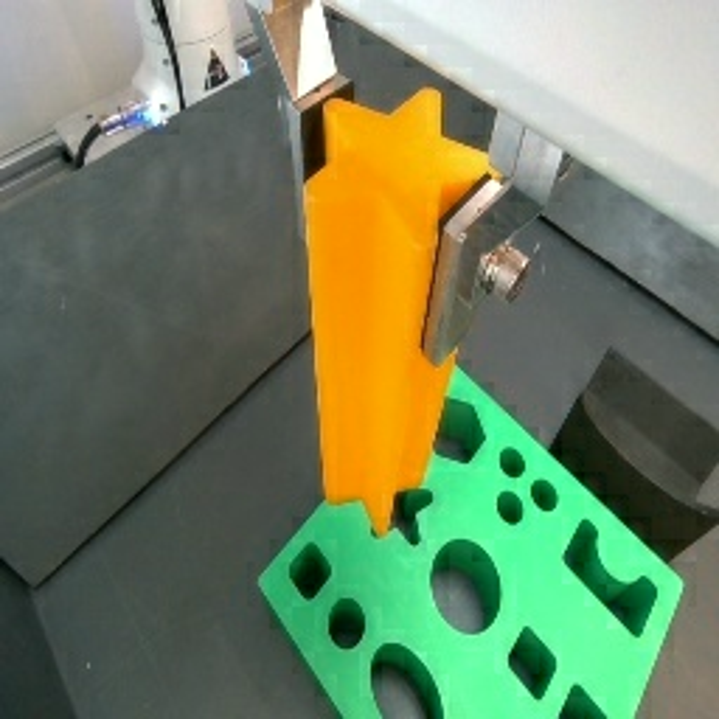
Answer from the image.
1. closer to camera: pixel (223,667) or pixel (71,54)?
pixel (223,667)
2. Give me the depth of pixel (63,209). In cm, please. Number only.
36.6
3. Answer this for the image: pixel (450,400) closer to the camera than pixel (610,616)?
no
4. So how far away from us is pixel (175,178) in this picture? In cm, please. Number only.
41.8
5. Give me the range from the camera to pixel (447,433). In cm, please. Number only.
44.3
